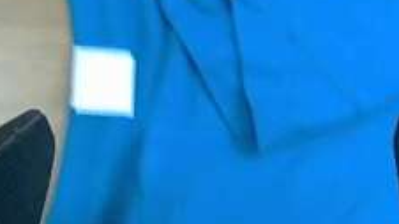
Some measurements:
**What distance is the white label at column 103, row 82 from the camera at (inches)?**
~11.1in

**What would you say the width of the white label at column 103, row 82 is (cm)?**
~2.5cm

